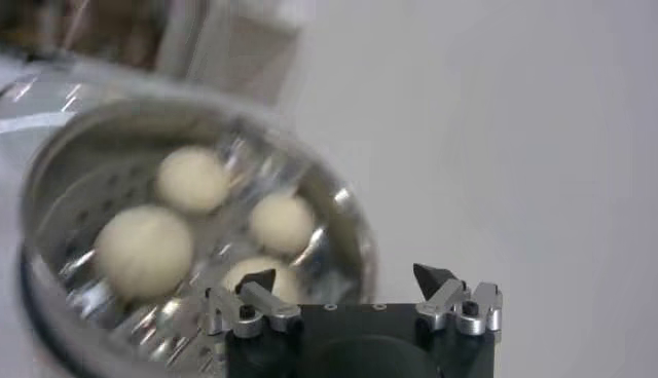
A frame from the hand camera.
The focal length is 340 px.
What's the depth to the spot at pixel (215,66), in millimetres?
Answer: 1194
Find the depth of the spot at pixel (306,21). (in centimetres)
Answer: 84.3
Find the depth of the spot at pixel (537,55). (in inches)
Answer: 17.6
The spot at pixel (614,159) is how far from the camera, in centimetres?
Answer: 37.3
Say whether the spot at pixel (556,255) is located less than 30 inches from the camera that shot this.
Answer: Yep
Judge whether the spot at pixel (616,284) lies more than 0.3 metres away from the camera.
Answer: Yep
